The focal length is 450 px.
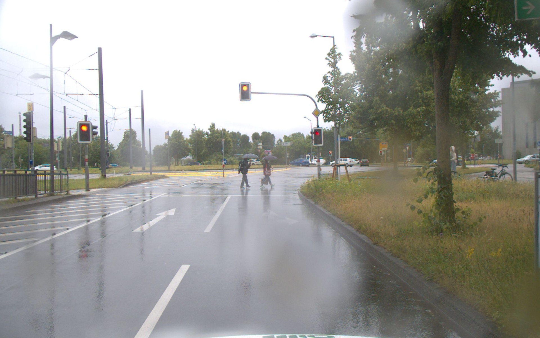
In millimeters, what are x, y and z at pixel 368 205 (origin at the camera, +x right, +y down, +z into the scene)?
(2478, 991, 12021)

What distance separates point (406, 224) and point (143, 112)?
4610 cm

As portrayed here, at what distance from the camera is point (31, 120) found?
21329 millimetres

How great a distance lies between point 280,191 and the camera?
62.9 m

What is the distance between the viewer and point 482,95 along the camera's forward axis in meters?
38.1

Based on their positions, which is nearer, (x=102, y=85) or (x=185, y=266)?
(x=185, y=266)

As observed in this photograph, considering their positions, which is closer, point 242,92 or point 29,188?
point 29,188

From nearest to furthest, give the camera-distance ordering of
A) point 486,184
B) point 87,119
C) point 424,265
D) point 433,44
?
1. point 424,265
2. point 433,44
3. point 486,184
4. point 87,119

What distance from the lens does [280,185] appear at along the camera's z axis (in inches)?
2472

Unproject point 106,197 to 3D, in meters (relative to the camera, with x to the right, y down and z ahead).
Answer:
(-7.02, 1.23, 18.93)

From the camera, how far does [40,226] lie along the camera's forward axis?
10.8 m

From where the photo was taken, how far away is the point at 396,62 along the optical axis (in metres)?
9.80

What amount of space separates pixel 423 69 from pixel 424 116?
2755cm

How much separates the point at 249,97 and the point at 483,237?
19690mm

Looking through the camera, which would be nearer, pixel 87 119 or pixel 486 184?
pixel 486 184

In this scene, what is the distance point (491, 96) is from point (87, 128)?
33587 mm

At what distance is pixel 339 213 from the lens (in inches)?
457

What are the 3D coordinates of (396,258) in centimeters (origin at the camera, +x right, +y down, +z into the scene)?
(177, 129, 662)

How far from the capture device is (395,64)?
976cm

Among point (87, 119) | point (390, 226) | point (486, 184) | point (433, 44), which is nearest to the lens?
point (433, 44)

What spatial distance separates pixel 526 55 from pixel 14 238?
1021 centimetres

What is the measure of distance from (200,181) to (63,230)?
70.0ft

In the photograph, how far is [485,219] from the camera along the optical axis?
7952 mm
